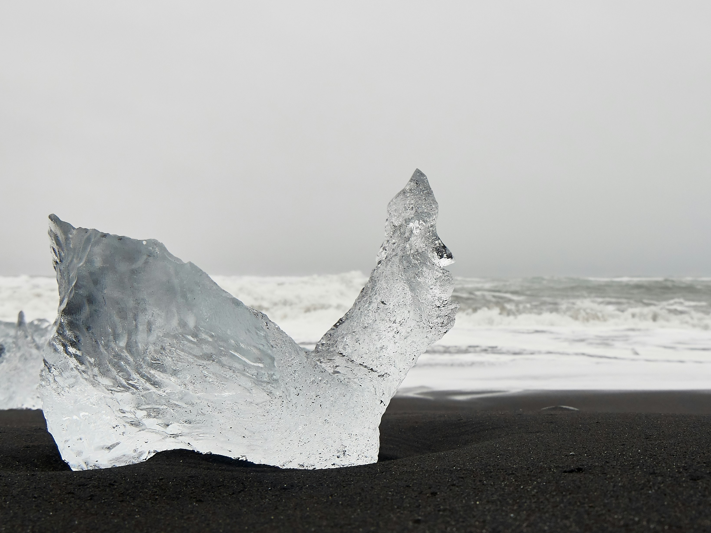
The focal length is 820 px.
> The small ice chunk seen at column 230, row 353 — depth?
108.7cm
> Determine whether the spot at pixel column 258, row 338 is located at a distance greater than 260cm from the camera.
No
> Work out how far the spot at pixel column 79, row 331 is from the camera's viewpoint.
105.7cm
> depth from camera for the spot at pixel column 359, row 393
115.8cm
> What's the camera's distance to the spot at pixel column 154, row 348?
106.4cm
